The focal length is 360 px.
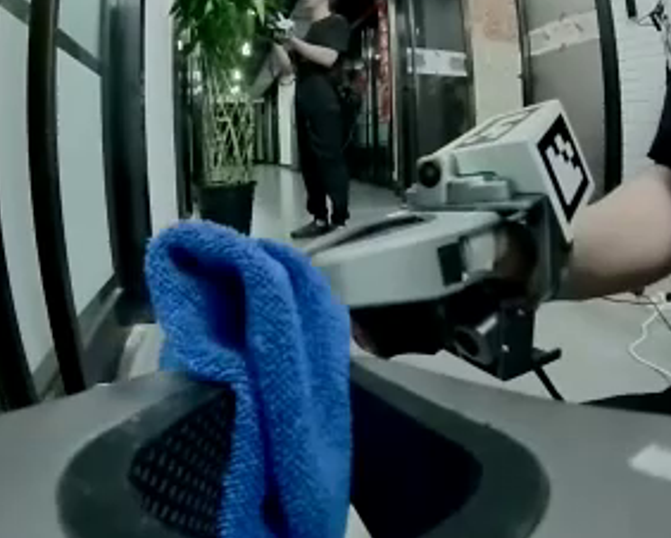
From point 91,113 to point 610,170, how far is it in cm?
290.3

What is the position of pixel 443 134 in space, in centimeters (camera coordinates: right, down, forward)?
(110.6, -129.9, 336.0)

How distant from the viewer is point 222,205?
6.069ft

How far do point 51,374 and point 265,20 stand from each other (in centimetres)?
175.2

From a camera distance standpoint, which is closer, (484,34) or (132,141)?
(132,141)

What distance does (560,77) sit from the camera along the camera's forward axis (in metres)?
2.30

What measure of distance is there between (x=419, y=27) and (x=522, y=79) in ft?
3.73

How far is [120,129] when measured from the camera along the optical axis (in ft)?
3.21

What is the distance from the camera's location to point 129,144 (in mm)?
1007

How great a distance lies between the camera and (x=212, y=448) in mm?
95

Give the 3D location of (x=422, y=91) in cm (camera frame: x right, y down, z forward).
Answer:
(88.5, -168.5, 318.2)

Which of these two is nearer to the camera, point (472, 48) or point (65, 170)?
point (65, 170)

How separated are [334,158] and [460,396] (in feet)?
6.86

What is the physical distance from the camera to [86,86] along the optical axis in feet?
2.35

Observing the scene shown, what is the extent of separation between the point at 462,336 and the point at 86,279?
34.31 inches

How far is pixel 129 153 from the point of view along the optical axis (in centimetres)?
101.5

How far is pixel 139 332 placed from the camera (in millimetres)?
1134

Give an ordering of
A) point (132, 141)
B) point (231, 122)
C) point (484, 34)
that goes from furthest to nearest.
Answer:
point (484, 34) → point (231, 122) → point (132, 141)

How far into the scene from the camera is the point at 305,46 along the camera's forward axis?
5.887 feet

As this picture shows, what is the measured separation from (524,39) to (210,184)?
280.4 centimetres

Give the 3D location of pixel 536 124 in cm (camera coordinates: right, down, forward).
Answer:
(11.5, -7.5, 17.9)

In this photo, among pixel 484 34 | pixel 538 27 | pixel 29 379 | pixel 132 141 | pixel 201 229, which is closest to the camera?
pixel 201 229

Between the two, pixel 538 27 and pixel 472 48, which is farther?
pixel 472 48
